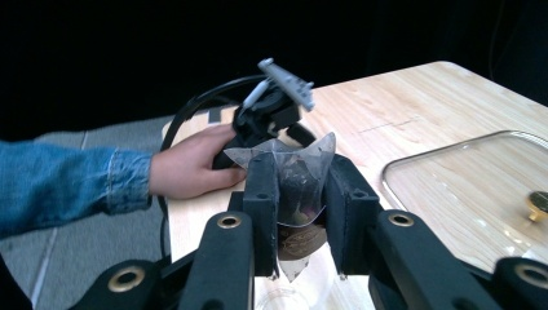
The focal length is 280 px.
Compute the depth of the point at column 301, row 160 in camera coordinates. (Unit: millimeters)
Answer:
94 mm
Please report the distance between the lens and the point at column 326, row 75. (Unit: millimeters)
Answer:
1470 mm
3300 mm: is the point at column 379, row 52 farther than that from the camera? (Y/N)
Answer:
N
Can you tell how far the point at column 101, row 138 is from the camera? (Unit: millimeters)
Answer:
1461 mm
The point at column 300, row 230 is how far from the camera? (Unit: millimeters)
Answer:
92 mm
